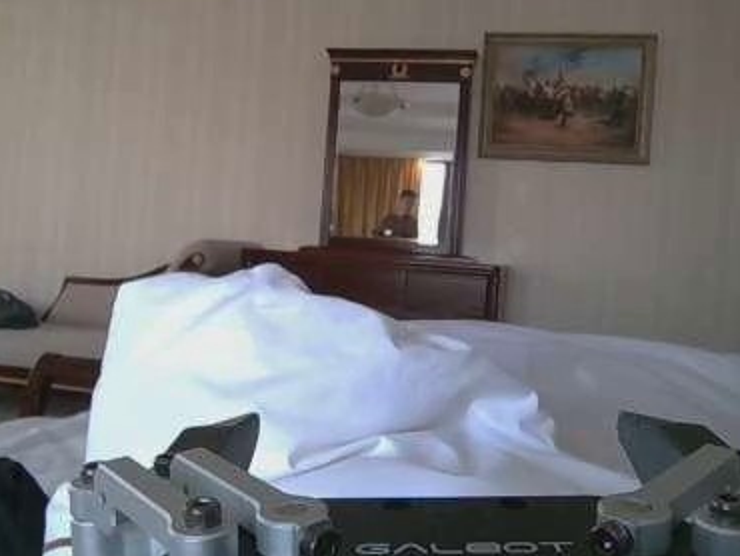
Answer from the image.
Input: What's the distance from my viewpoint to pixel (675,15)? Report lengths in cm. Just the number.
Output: 348.7
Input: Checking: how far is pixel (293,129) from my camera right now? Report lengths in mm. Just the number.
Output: 3934
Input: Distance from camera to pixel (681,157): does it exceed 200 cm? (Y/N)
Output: Y
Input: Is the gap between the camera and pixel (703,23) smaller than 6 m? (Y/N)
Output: Y
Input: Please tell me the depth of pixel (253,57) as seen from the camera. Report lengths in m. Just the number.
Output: 3.970
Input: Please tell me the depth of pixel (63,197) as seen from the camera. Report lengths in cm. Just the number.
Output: 422.8
